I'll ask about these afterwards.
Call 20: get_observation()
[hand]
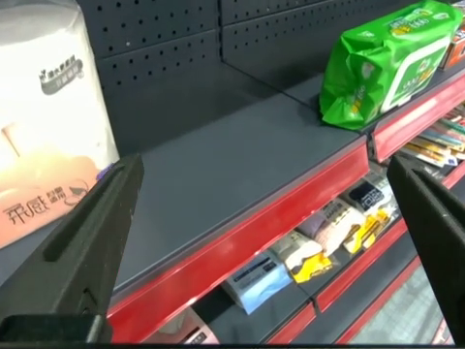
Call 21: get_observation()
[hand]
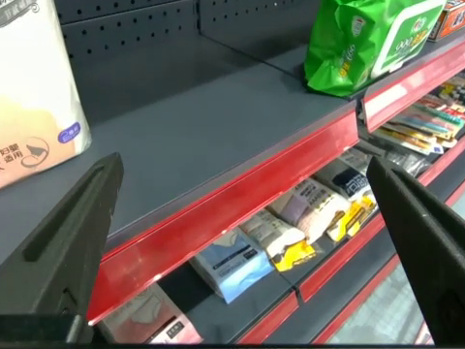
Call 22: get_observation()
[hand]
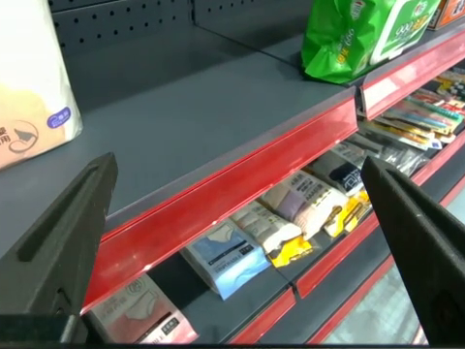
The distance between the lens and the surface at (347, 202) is 71.3 cm.
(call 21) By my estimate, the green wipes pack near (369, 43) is 32.5 cm from the camera.
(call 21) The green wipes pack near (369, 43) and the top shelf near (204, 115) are 18.3 cm apart.
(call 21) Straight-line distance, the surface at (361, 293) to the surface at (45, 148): 106.3 cm.
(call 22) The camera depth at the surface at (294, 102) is 33.0 cm.
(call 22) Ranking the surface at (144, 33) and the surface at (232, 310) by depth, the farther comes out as the surface at (232, 310).
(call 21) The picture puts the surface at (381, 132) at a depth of 98.4 cm.
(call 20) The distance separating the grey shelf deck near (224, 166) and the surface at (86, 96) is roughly 15.1 cm.
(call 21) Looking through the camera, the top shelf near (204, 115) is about 34.1 cm away.
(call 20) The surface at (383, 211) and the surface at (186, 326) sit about 51.5 cm from each other.
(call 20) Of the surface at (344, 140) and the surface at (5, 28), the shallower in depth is the surface at (5, 28).
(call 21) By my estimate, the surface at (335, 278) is 106.7 cm from the camera.
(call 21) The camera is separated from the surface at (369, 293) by 109.8 cm.
